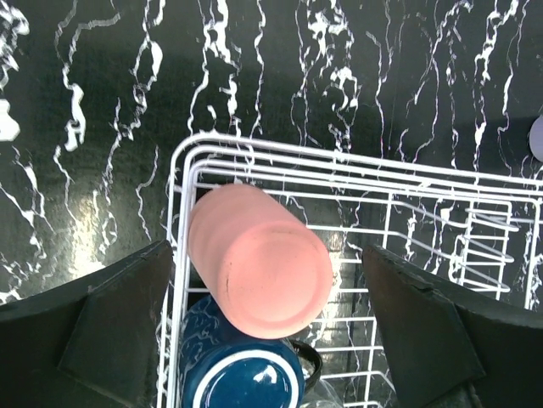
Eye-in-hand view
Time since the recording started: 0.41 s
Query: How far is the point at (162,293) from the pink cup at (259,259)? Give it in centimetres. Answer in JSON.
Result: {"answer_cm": 4.6}
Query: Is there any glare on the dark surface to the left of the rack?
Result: Yes, a bright reflection
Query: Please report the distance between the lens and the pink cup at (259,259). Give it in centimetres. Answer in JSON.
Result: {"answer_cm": 15.8}
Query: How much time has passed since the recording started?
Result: 0.41 s
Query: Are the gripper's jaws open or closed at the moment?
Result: Open
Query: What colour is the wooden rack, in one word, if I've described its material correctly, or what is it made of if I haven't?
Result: Wire
